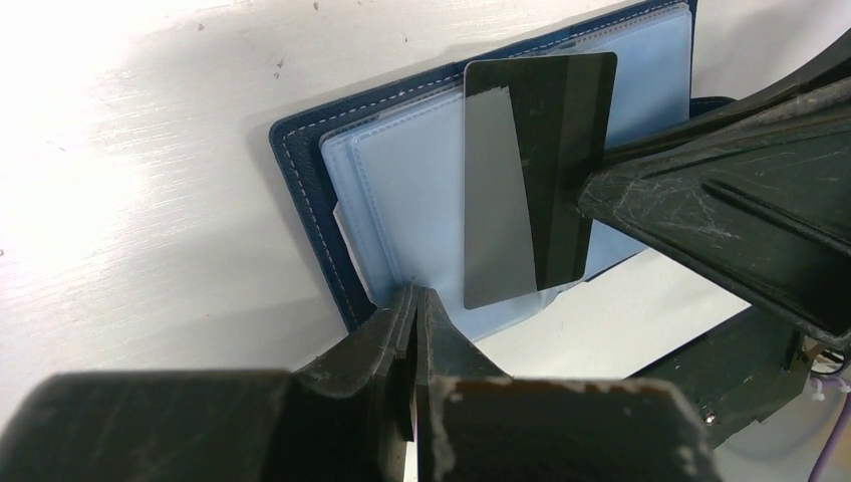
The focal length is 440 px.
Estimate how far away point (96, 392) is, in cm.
3.3
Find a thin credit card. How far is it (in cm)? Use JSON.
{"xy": [539, 97], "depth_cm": 13.6}
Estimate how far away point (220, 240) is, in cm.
12.1
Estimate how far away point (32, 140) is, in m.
0.096
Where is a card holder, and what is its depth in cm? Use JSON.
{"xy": [335, 126], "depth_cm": 12.0}
